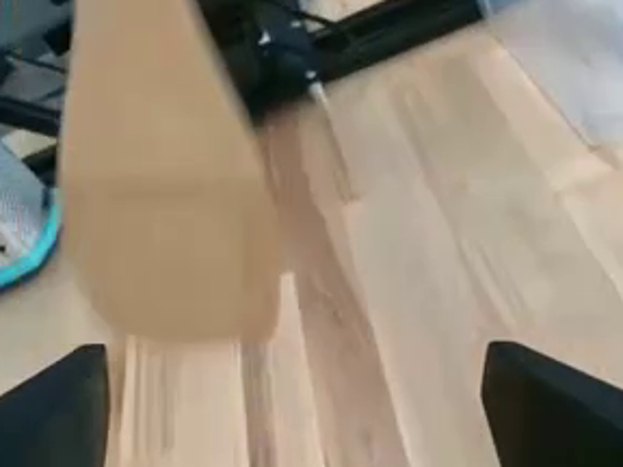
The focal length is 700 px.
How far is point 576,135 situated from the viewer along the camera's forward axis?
0.502m

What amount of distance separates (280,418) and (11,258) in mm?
308

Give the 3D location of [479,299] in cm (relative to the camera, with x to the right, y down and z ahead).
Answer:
(9.9, 4.0, 43.1)

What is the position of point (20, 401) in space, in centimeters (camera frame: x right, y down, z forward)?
(-3.5, 2.0, 8.0)

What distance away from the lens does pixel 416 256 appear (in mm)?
472

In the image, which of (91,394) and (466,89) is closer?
(91,394)

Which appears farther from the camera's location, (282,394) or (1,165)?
(1,165)

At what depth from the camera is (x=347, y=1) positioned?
755 mm

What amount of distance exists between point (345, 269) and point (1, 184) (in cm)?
31.0

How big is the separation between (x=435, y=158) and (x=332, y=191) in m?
0.081

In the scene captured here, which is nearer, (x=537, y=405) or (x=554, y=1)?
(x=537, y=405)

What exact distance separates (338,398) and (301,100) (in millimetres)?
336

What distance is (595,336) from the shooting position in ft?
1.273

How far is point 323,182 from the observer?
0.563 m

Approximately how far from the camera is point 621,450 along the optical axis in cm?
7.8

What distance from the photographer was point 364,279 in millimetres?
473

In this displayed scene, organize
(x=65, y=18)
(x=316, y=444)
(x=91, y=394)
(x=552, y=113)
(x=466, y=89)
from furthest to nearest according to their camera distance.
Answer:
(x=65, y=18), (x=466, y=89), (x=552, y=113), (x=316, y=444), (x=91, y=394)

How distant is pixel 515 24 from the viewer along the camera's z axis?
53.2 cm

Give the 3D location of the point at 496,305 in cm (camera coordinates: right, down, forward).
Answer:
(10.7, 4.3, 42.4)

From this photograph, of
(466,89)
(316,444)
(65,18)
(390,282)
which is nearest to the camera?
(316,444)

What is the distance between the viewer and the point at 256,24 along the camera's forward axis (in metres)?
0.645

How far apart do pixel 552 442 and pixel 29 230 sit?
0.580 meters

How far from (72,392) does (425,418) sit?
1.067ft
